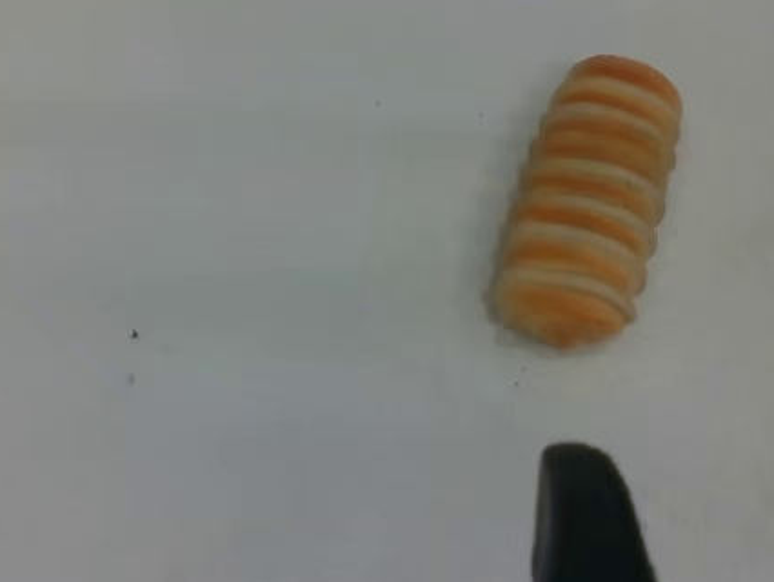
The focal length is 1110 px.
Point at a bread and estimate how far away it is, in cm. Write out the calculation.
Location: (585, 200)
Edge pixels: (517, 182), (660, 223)
Span in pixels = √((660 − 517)² + (223 − 182)²) = 149 px
Physical span ≈ 6.6 cm
Depth = focal length × physical span ÷ span in pixels = 1110 × 6.6 ÷ 149 = 49.2 cm
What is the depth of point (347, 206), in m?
0.523
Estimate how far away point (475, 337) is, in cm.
49.5
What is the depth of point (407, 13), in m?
0.577
